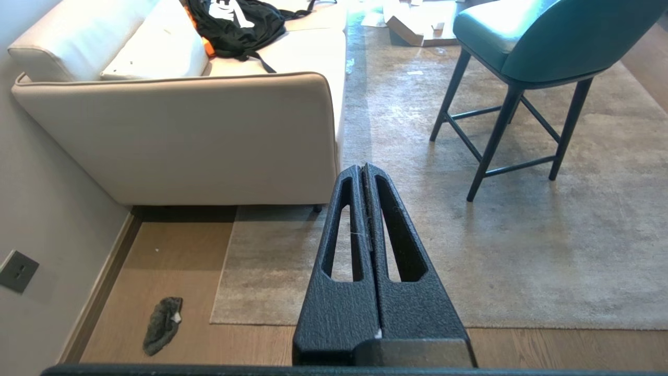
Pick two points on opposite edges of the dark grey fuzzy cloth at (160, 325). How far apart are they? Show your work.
Physical span: about 9.7 cm
Edge pixels: (149, 322), (177, 330)
Span in pixels = sqrt((177 - 149)^2 + (330 - 322)^2) = 29 px
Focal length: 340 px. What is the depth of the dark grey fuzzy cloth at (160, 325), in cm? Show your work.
Distance from the camera = focal length * physical span / span in pixels = 340 * 9.7 / 29 = 113.7 cm
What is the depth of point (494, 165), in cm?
146.3
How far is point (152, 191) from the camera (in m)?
1.193
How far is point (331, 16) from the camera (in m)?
1.577
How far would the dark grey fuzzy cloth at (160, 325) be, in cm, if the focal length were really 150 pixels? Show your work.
Distance from the camera = focal length * physical span / span in pixels = 150 * 9.7 / 29 = 50.2 cm
